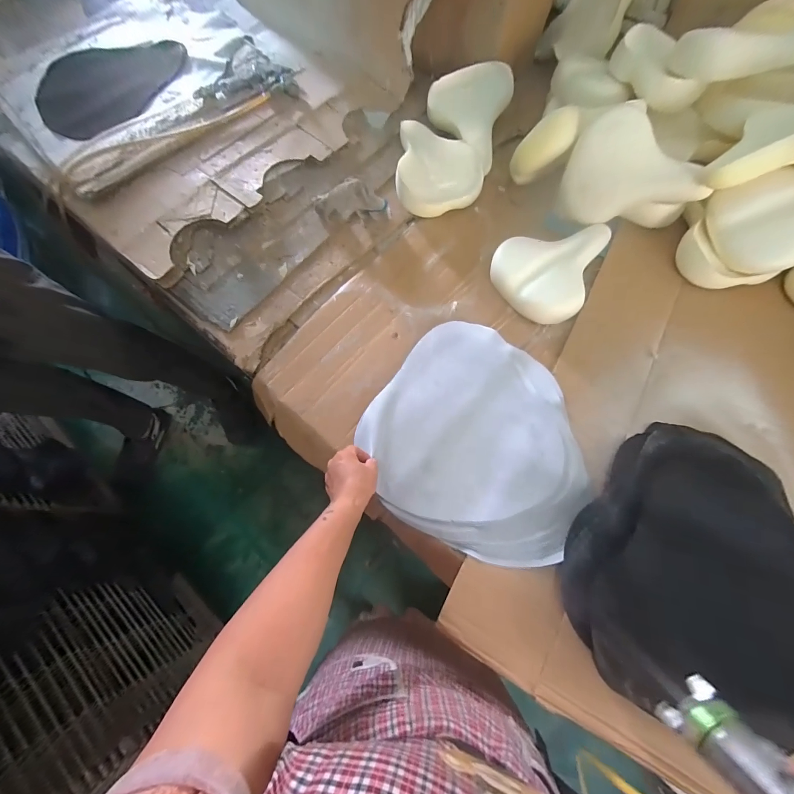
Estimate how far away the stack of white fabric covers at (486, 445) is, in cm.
59.4
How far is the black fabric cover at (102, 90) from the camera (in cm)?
87.1
